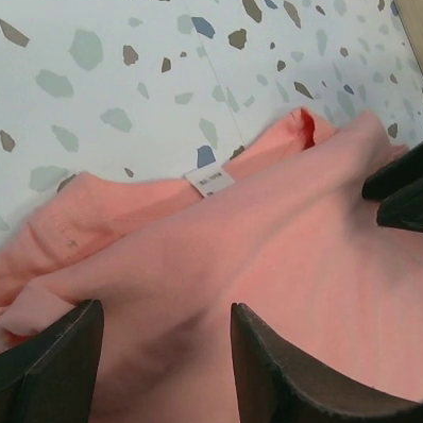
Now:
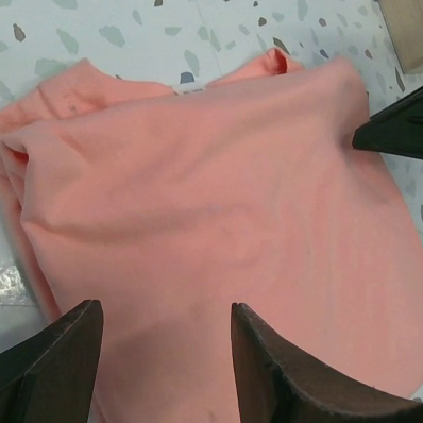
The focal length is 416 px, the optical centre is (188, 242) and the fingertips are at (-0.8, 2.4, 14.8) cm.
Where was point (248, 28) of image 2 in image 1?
[266, 76]
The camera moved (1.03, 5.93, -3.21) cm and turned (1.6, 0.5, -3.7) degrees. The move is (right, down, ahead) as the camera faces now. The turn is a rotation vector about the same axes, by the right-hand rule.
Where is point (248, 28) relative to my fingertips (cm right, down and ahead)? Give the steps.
In image 1: (266, 76)
Lens distortion: small
With the camera's turn undone = (266, 76) rotated by (-1.6, -0.5, 3.7) degrees = (271, 95)
Disparity in y = 95 - 28 = 67 px
Pixels from centre = 95 - 242 = -147 px
Depth = (focal length · move down - pixels from centre · move ahead) / disparity = (416 · 5.93 - (-147) · (-3.21)) / 67 = (2466.88 - 471.87) / 67 = 1995.01 / 67 = 29.8 cm
Right of the camera ≈ 4.3 cm
Down from the camera ≈ -15.5 cm
From the fingertips = (right, down, depth) - fingertips = (4.3, -15.5, 29.8) - (-0.8, 2.4, 14.8) = (5.1, -17.9, 15.0) cm
Is that point where the fingertips would close? no
